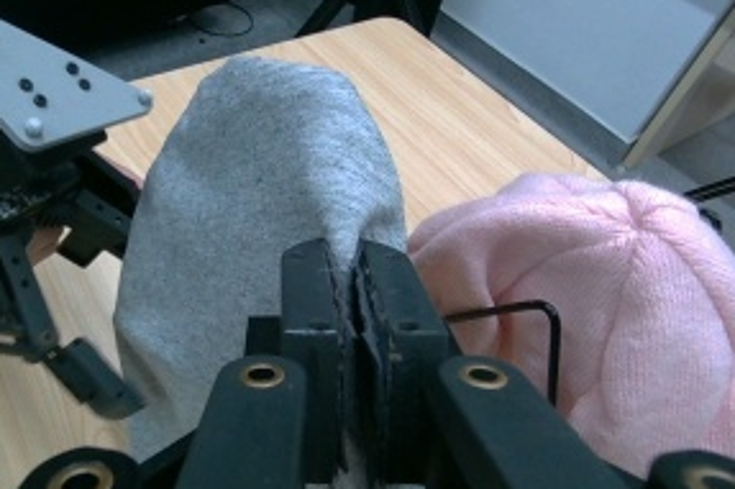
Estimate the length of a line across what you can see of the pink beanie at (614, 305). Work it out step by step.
True size ≈ 6.5 cm
Edge pixels: (561, 365), (697, 212)
Apparent size = √((697 − 561)² + (365 − 212)²) = 205 px
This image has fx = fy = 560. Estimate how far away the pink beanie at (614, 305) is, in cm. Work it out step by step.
Distance from the camera = focal length × true size ÷ apparent size = 560 × 6.5 ÷ 205 = 17.8 cm
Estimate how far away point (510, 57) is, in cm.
159.1
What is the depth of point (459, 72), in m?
0.591
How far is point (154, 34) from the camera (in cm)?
162.7
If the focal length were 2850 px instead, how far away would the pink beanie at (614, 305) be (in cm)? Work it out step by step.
Distance from the camera = focal length × true size ÷ apparent size = 2850 × 6.5 ÷ 205 = 90.4 cm
